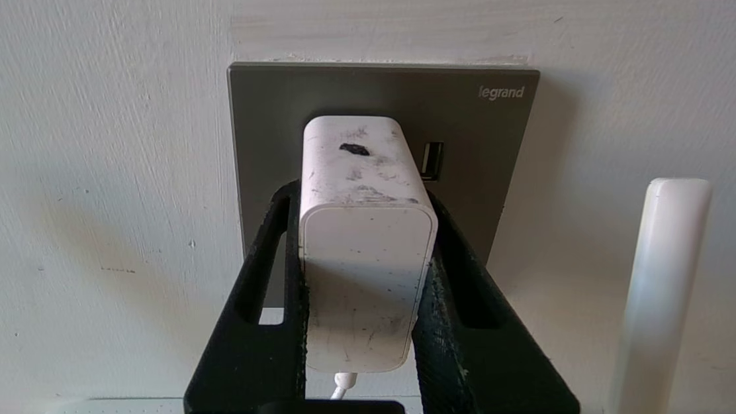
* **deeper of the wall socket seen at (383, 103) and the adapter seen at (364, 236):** the wall socket
